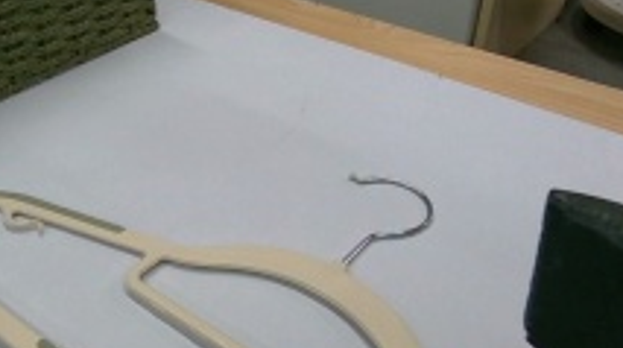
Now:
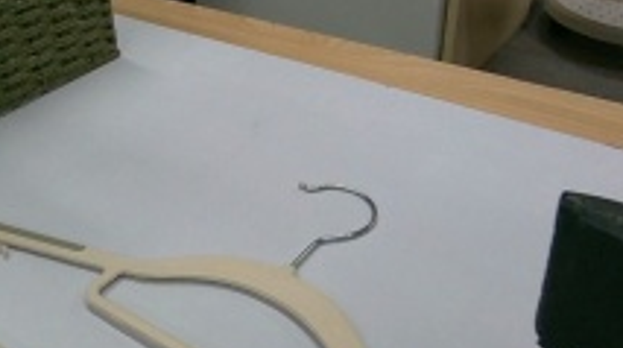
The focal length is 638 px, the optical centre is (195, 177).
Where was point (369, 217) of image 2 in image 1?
[425, 215]
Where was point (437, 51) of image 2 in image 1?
[469, 40]
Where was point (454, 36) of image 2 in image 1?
[488, 26]
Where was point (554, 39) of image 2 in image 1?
[587, 35]
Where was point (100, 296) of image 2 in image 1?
[141, 282]
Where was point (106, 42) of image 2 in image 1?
[146, 13]
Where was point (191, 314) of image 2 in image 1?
[237, 307]
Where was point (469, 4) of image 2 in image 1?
out of view
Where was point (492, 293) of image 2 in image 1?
hidden
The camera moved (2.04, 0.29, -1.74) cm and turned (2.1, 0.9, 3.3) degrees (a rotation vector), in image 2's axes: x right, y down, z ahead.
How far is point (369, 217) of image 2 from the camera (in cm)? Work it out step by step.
Match in image 1: (425, 215)
Lens distortion: small
Without the rotation = (425, 215) rotated by (-2.1, -0.9, -3.3) degrees = (417, 225)
Disparity in x = 417 - 369 = 48 px
Pixels from centre = 417 - 195 = 222 px
Depth = (focal length * move right - pixels from centre * move ahead) / disparity = (638 * 2.04 - 222 * (-1.74)) / 48 = (1301.52 - (-386.28)) / 48 = 1687.8 / 48 = 35.2 cm
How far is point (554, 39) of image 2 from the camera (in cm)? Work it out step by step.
Match in image 1: (587, 35)
Lens distortion: small
Without the rotation = (587, 35) rotated by (-2.1, -0.9, -3.3) degrees = (562, 39)
Disparity in x = 562 - 554 = 8 px, too small to triangulate
Estimated depth ≈ 182.0 cm
